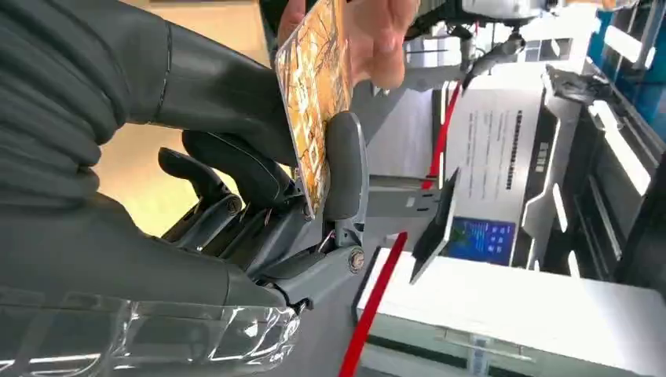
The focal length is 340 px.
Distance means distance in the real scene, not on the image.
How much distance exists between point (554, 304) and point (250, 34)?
3.67m

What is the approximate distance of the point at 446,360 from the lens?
350.9cm

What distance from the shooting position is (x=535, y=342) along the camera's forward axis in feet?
9.60

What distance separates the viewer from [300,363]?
264.3 centimetres

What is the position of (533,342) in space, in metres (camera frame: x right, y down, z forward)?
(1.742, 1.317, 2.927)

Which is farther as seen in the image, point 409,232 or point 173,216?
point 409,232

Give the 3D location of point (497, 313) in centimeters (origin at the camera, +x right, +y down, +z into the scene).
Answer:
(156.4, 117.3, 321.7)

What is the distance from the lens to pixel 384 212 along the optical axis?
1488mm

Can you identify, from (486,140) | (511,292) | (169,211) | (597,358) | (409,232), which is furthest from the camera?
(486,140)

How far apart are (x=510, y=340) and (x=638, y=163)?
226.8 centimetres

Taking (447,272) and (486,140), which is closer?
(447,272)

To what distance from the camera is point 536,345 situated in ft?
9.51

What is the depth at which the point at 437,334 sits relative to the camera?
335.1cm

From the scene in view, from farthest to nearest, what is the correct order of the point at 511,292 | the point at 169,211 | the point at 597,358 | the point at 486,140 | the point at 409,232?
the point at 486,140 → the point at 511,292 → the point at 597,358 → the point at 409,232 → the point at 169,211

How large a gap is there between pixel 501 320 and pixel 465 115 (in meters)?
4.60

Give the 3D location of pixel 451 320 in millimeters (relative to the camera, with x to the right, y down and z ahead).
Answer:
(1145, 1251, 3273)

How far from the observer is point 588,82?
4325 mm

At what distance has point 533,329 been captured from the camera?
9.906 ft

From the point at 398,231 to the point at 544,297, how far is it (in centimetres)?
262.6

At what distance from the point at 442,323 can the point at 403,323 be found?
40.4 centimetres

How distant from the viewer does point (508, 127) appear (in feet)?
21.30

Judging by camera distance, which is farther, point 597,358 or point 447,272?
point 447,272

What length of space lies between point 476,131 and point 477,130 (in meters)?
0.02
